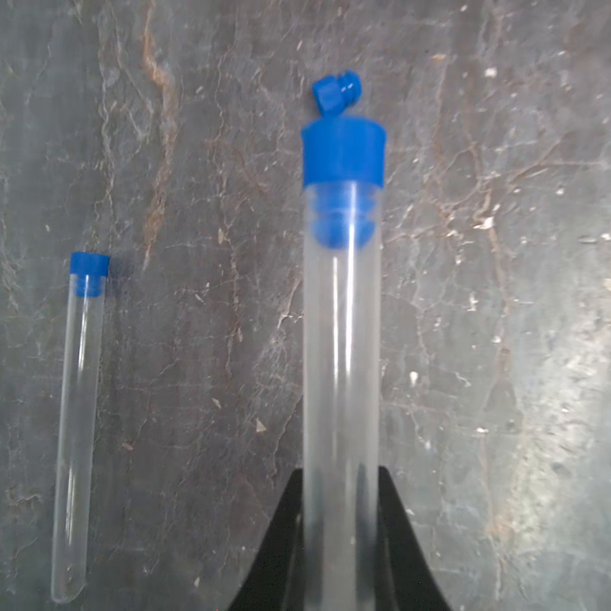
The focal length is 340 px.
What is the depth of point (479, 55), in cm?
15.5
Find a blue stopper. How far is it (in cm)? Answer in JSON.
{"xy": [89, 264], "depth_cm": 16.9}
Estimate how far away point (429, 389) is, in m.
0.150
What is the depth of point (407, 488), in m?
0.149
